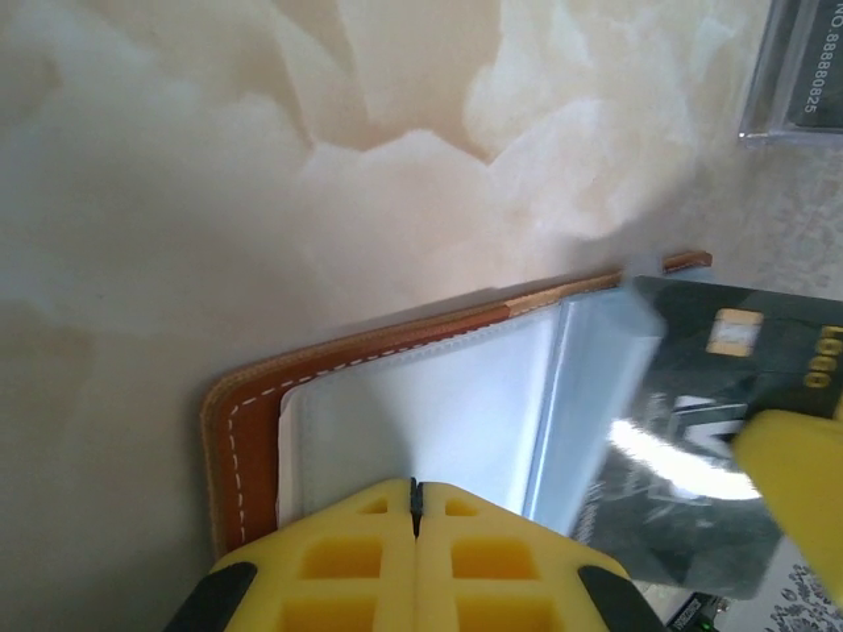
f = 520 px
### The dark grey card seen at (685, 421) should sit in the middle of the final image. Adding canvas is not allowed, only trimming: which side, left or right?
left

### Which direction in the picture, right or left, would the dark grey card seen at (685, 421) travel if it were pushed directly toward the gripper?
left

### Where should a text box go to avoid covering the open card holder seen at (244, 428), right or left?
right

